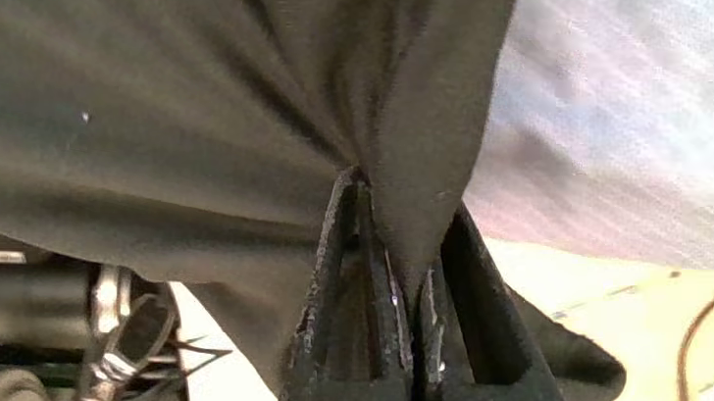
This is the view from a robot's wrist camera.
Depth to the spot at pixel (638, 364), please. (in mm) Answer in JSON.
Answer: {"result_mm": 829}
Find the distance between the spot at pixel (681, 257) and the camera. (in mm) Answer in JSON.
Answer: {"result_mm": 179}
Nearer to camera: the spot at pixel (595, 213), or the spot at pixel (667, 356)? Answer in JSON.
Answer: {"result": "spot at pixel (595, 213)"}
What's the depth of the spot at pixel (690, 42) in this frame, in mm? Answer in JSON.
Answer: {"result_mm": 134}
In this picture, how far from the camera is the spot at pixel (599, 139), in mm? Answer in JSON.
Answer: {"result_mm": 147}
Estimate depth: the spot at pixel (592, 316). (in mm) Answer in JSON.
Answer: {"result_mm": 799}
